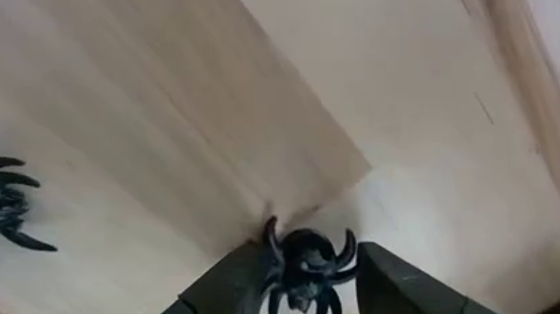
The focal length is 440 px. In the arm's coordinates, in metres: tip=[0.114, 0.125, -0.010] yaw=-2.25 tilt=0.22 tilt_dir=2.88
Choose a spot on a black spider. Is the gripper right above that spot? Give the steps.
Black spider: pixel (305, 272)
Spot straight below the gripper: (318, 267)
Offset right in the image ≈ -0.004 m
Offset up in the image ≈ 0.000 m
Image right, in the arm's axes = (cos(yaw), sin(yaw)) = (cos(-2.25), sin(-2.25)) = (-0.628, -0.778)
Image up, in the arm's axes = (-sin(yaw), cos(yaw)) = (0.778, -0.628)
Move = offset right · image right + offset up · image up = -0.004 · (-0.628, -0.778) + 0.000 · (0.778, -0.628) = (0.003, 0.003) m
New position = tip + move = (0.114, 0.125) + (0.003, 0.003) = (0.117, 0.128) m
Distance to move = √(0.003² + 0.003²) = 0.004 m
Lined up (within 0.02 m)? 0.004 < 0.02, so yes
